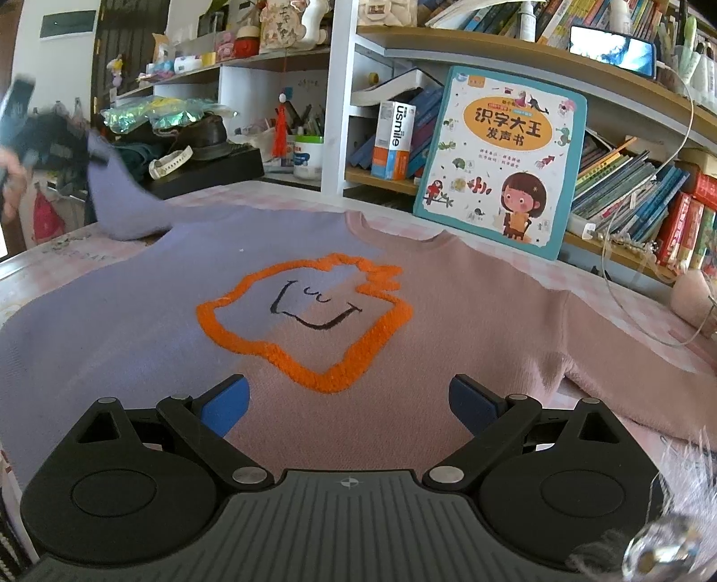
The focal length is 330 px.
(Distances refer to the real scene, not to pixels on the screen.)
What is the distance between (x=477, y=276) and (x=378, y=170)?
1.098 ft

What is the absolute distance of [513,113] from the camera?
1.376ft

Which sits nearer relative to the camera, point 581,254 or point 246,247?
point 246,247

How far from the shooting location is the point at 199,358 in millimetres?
185

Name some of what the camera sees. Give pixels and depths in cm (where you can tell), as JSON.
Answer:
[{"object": "white bookshelf", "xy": [341, 98], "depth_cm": 51.3}, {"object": "pink sleeve", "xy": [627, 340], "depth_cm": 25.1}, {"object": "lilac sleeve", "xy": [120, 197]}, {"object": "watch", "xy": [179, 160], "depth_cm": 55.9}, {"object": "sweater", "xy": [313, 322], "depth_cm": 22.9}]

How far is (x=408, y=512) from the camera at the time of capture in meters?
0.047

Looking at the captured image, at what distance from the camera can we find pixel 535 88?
0.393 metres

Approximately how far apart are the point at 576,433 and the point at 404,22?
614 mm

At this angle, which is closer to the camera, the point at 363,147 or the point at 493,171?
the point at 493,171

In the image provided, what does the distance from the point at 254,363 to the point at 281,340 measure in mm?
27

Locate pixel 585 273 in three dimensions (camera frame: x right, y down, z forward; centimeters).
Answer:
(34.5, -3.6, 39.8)

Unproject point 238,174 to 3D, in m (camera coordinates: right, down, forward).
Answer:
(-0.237, -0.266, 0.658)

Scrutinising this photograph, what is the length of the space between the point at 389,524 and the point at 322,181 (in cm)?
61.9

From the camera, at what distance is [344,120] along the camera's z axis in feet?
1.759

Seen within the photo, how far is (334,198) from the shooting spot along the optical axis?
575 millimetres

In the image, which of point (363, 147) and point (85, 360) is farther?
point (363, 147)

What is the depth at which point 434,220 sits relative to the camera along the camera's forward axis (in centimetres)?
50.5

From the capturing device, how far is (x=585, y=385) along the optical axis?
0.633 feet
